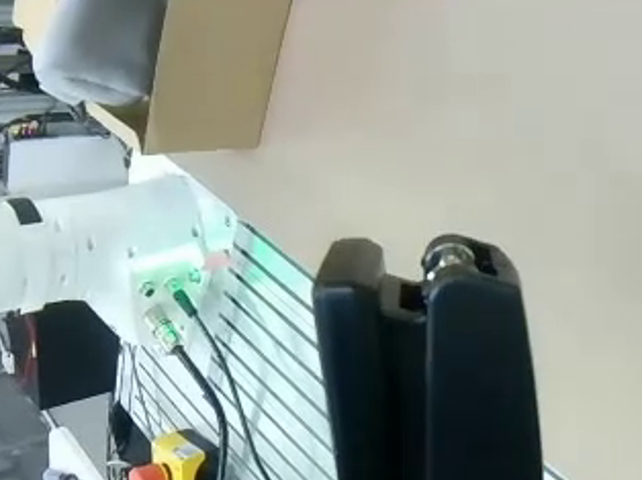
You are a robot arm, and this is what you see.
Camera distance of the surface at (579, 462)?
(A) 32 centimetres (B) 4 centimetres (C) 16 centimetres (D) 8 centimetres
A
Checking: how far is the surface at (393, 382) from my camera right now?
(A) 12 centimetres (B) 17 centimetres
A
How far does the surface at (199, 356) sit from the surface at (579, 462)?
(A) 260 centimetres (B) 560 centimetres (C) 121 centimetres (D) 56 centimetres
D
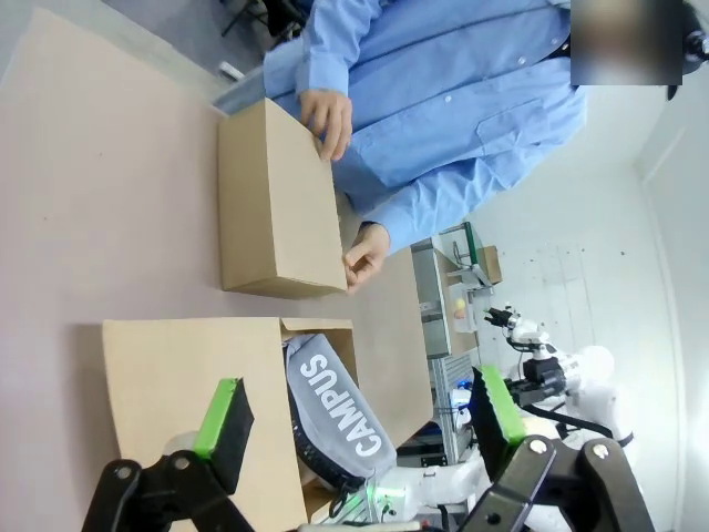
Camera distance of the surface at (325, 277)?
(A) 6 centimetres (B) 26 centimetres (C) 13 centimetres (D) 53 centimetres
D
Checking: how far is the surface at (99, 429) from my camera right now?
(A) 16 centimetres (B) 28 centimetres
B
How far does the surface at (325, 277) sit from the surface at (593, 202)?
(A) 208 centimetres (B) 111 centimetres (C) 390 centimetres (D) 59 centimetres
C
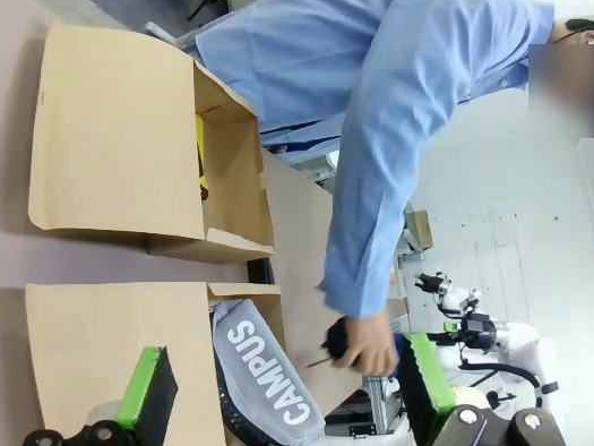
Camera distance of the surface at (422, 36)?
(A) 52 centimetres (B) 26 centimetres
A
Checking: how far is the surface at (10, 260) from my camera right now?
(A) 64 centimetres (B) 14 centimetres (C) 29 centimetres
C
How far does the surface at (161, 426) sit from the surface at (82, 43)?
(A) 41 centimetres (B) 57 centimetres
A
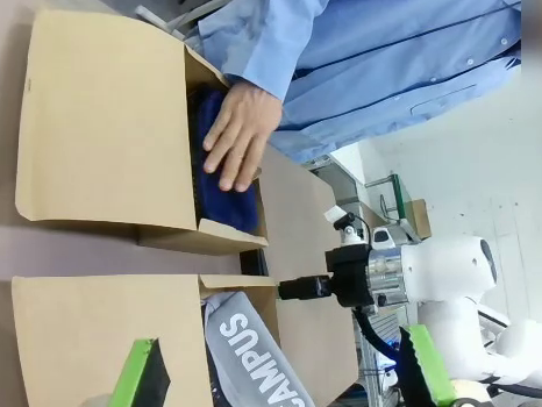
Camera distance of the surface at (19, 234)?
(A) 33 centimetres (B) 20 centimetres
A
Checking: how far is the surface at (86, 321) from my camera right now?
(A) 61 centimetres (B) 118 centimetres (C) 31 centimetres (D) 229 centimetres
C
How far does the surface at (301, 23) sit from the surface at (19, 234)?
(A) 66 centimetres (B) 47 centimetres
B
